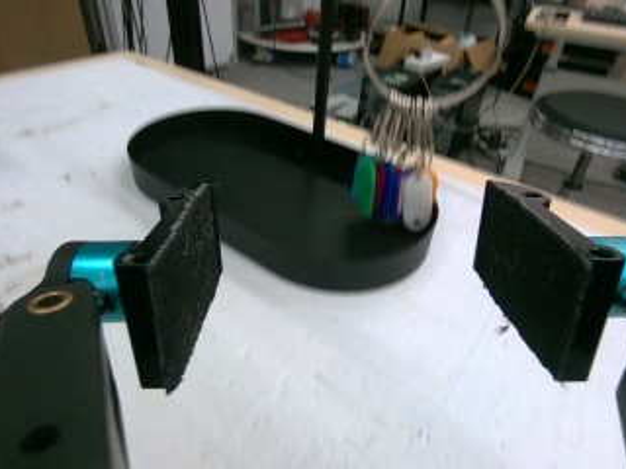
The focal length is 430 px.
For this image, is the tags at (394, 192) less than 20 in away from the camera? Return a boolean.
true
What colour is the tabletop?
The tabletop is white.
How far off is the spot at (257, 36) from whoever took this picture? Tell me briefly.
It's 108 in away.
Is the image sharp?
No, it looks somewhat soft and grainy, especially in the background.
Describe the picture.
Two black gripper pads face a white tabletop holding a black oval tray, with a large ring of colourful tags hanging over its edge and a cluttered room behind.
